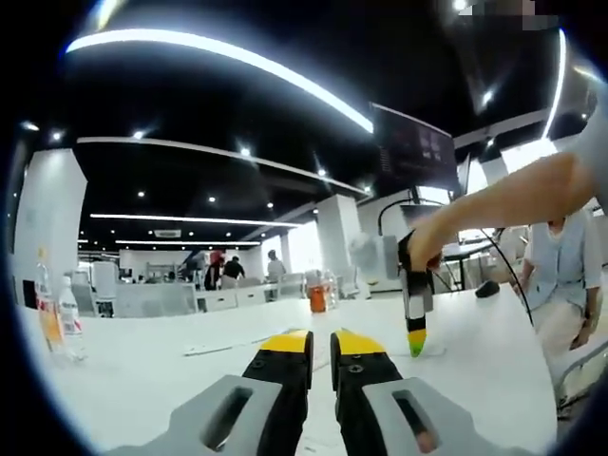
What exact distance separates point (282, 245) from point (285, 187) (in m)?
1.896

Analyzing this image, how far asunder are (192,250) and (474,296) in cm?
668.9

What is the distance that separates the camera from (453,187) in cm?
94.4

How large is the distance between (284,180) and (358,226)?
193.1cm

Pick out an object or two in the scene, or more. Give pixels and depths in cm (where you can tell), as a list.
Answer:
- dark monitor [416,147]: 82.2 cm
- white table [142,370]
- person [568,256]
- orange container [317,299]: 77.1 cm

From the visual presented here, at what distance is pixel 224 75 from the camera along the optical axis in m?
1.503

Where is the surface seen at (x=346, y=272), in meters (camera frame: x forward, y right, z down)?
(3.337, 0.509, 0.634)

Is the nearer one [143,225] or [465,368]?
[465,368]

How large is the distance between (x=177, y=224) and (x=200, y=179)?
2451 mm

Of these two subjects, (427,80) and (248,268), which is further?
(248,268)

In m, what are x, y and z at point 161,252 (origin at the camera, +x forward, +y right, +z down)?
(5.023, -4.957, 0.565)

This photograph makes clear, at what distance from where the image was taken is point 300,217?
5.421m

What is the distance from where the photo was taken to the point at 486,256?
5.162 feet

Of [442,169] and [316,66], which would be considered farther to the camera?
[316,66]

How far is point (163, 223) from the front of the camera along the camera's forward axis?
455.7cm

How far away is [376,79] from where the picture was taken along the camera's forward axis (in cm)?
179.7

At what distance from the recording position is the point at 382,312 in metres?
0.589

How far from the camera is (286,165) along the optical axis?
10.618ft
